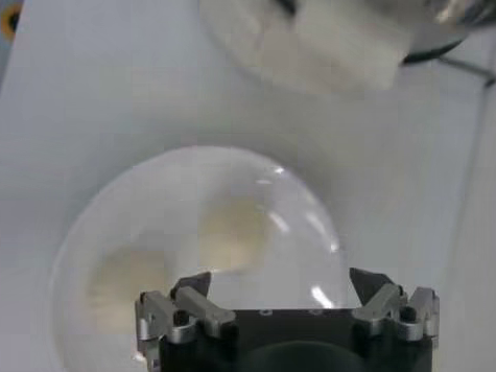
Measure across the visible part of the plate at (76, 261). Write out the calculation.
Physical span: about 30.0 cm
Edge pixels: (51, 308), (323, 206)
Span in pixels = sqrt((323 - 51)^2 + (308 - 206)^2) = 290 px
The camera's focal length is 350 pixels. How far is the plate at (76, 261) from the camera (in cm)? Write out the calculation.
Distance from the camera = focal length * physical span / span in pixels = 350 * 30.0 / 290 = 36.2 cm
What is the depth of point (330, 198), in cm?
44.2
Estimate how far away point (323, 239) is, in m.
0.416
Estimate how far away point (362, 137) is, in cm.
45.3
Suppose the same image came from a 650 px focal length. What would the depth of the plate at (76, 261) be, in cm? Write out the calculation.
Distance from the camera = focal length * physical span / span in pixels = 650 * 30.0 / 290 = 67.2 cm
